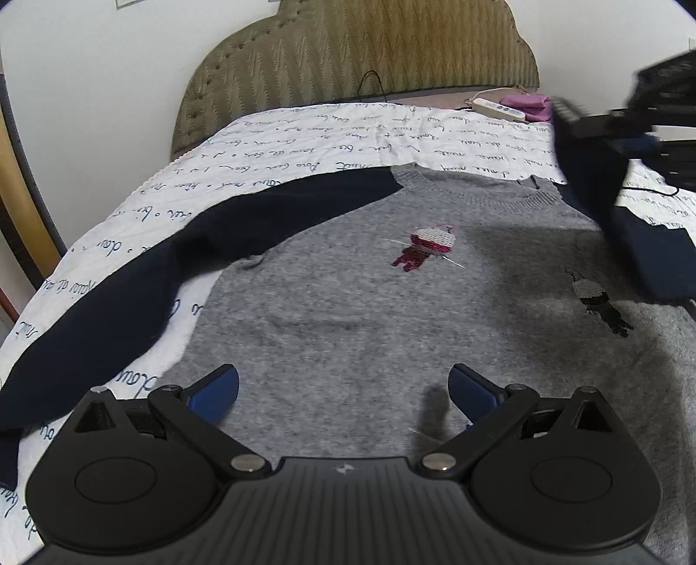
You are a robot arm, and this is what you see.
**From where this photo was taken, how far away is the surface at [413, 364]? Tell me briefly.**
Looks like 0.167 metres.

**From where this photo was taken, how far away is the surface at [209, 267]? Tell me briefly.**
Looks like 0.237 metres.

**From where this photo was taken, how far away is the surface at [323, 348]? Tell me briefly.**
Looks like 0.181 metres.

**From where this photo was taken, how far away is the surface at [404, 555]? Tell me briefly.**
Looks like 0.036 metres.

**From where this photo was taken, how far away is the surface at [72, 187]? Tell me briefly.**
Looks like 0.607 metres.

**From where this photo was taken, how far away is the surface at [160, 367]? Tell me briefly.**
Looks like 0.179 metres.

